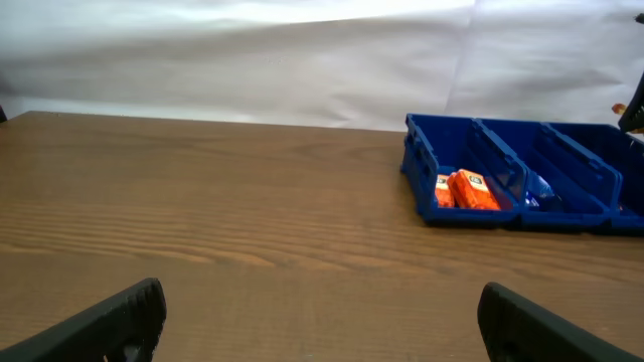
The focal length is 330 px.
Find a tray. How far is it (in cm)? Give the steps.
Location: (418, 171)
Edge pixels: (402, 167), (524, 175)
Size in the image = sqrt((524 - 402)^2 + (175 - 167)^2) = 122 px
True size ≈ 15.5 cm
Distance from the camera = focal length * true size / size in the image = 330 * 15.5 / 122 = 41.9 cm
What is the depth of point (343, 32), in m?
0.515
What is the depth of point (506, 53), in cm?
51.8
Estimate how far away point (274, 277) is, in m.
0.308
